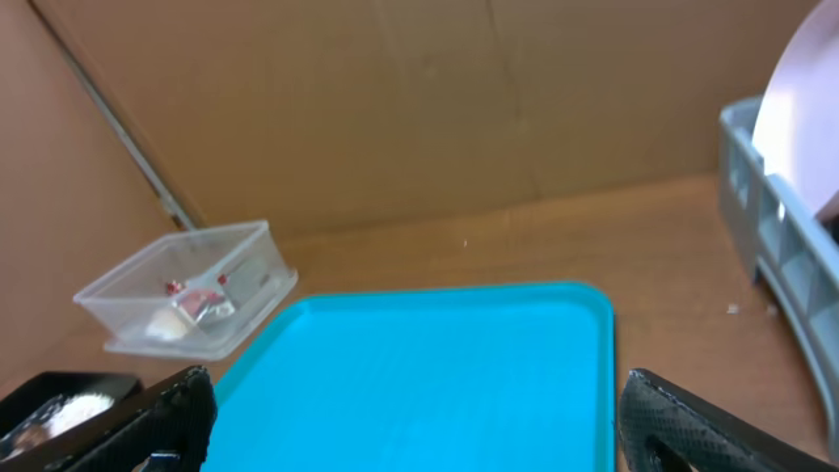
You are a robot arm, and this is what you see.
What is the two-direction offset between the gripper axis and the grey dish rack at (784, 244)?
Right by 10 inches / down by 2 inches.
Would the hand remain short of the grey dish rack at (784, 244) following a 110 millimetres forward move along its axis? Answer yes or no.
Yes.
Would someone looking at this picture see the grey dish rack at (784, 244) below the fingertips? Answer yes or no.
No.
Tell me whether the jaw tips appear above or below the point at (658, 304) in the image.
Below.
